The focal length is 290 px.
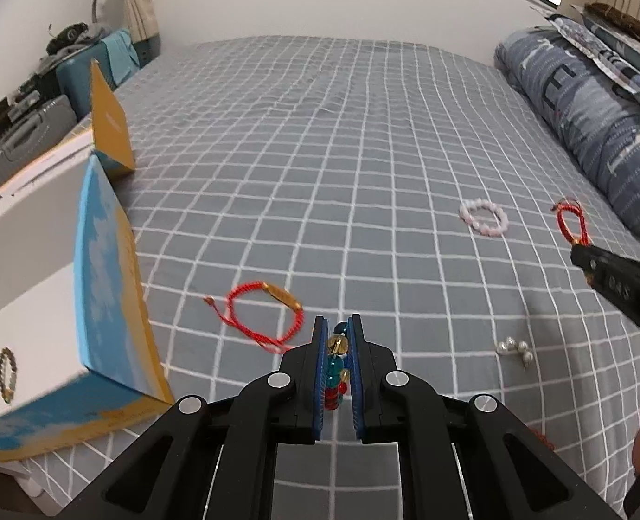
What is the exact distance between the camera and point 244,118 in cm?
50.3

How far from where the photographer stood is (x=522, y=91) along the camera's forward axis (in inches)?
25.92

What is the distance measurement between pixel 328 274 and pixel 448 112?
0.55 m

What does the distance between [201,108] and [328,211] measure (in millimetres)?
468

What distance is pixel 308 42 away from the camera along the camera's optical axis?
31.01 inches

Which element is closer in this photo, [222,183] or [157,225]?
[157,225]

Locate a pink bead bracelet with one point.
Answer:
(484, 218)

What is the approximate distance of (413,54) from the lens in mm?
742

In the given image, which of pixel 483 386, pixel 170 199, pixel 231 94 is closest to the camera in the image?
pixel 483 386

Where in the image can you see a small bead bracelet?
(6,373)

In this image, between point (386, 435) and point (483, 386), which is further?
point (483, 386)

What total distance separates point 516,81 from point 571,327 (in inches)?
36.49

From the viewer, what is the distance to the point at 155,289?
0.830 feet

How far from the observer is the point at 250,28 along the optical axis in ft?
2.67

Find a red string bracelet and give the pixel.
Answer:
(264, 319)

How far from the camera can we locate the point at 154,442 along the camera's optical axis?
0.05 metres

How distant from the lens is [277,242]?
29.3 centimetres

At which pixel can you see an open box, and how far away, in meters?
(105, 278), 0.169 meters

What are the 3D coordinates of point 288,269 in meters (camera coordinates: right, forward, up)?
(-0.030, 0.270, -0.009)

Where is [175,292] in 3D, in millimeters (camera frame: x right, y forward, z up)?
(-141, 251, -32)

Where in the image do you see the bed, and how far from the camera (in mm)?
[338,162], 397 mm

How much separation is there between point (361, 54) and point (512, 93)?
525mm
